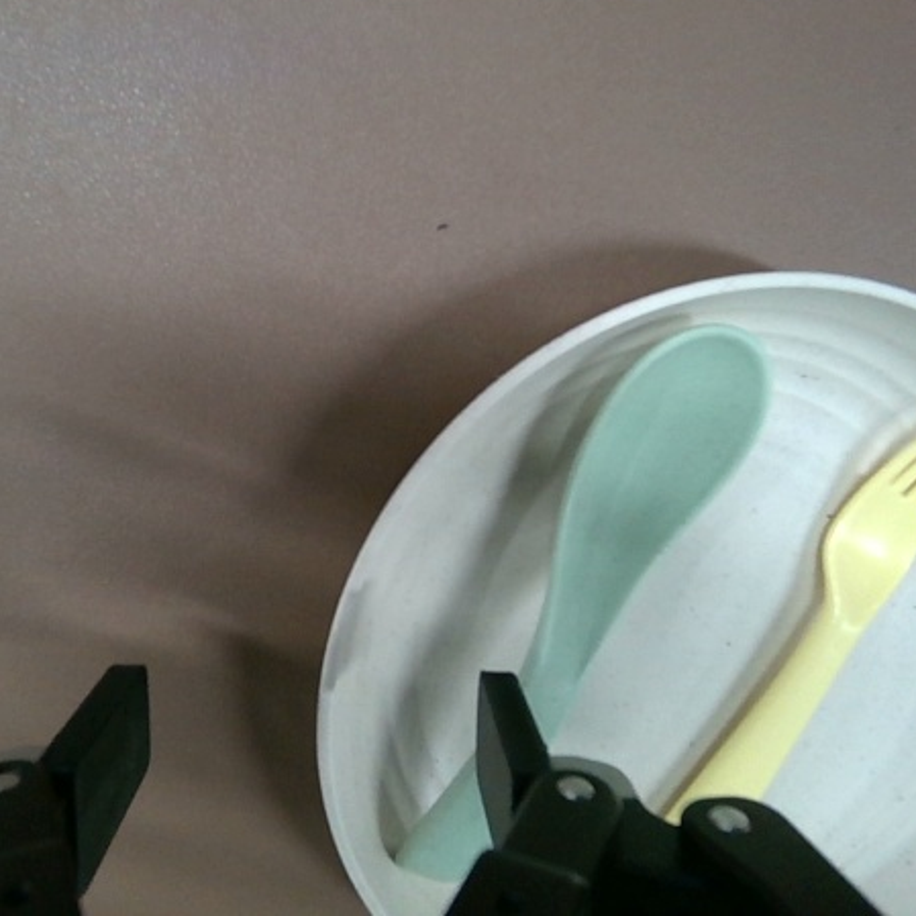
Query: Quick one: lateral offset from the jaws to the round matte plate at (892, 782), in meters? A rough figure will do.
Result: 0.16 m to the right
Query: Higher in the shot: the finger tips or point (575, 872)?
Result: The finger tips
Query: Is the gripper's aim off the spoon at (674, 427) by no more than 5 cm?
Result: No
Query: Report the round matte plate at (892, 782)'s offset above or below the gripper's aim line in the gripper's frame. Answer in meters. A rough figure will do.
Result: 0.04 m down
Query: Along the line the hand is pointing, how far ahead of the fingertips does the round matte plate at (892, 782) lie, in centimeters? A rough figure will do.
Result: 6 cm
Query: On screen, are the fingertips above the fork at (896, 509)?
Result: No
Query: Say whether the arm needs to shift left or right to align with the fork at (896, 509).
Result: Right
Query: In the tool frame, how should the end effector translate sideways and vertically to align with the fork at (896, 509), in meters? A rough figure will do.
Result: 0.15 m to the right, 0.04 m up
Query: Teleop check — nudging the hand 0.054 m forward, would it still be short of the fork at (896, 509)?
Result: No
